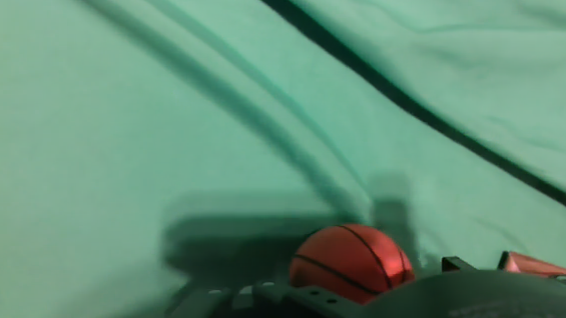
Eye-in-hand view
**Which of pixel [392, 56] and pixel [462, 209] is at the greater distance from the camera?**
pixel [462, 209]

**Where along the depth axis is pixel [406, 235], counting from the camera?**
24.8 cm

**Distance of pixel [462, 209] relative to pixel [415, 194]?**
3.1 cm

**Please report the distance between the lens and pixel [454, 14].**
24.9 cm

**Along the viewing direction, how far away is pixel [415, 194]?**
24.9 cm

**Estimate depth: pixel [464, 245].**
25.6 cm

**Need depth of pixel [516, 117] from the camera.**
24.9 cm

